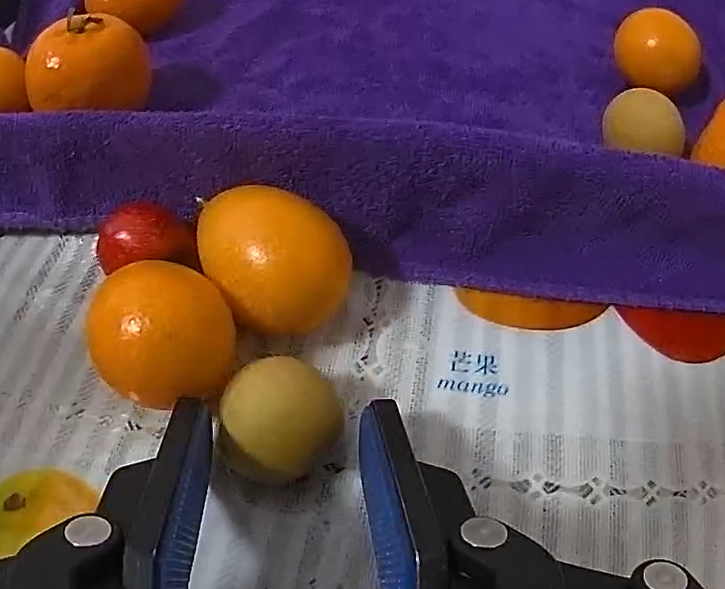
Taking depth into account, the small yellow fruit located at [279, 418] and the surface at [104, 122] are 88 millimetres apart.
Relative to the camera, the surface at [465, 533] sits at a depth of 82 millimetres.
The vector from the red fruit located at [143, 235] to the purple towel located at [403, 54] has a length of 126 millimetres.
The surface at [470, 569] and the surface at [465, 533] sit about 6 millimetres from each other.
The small yellow fruit located at [279, 418] is at a depth of 113 millimetres.
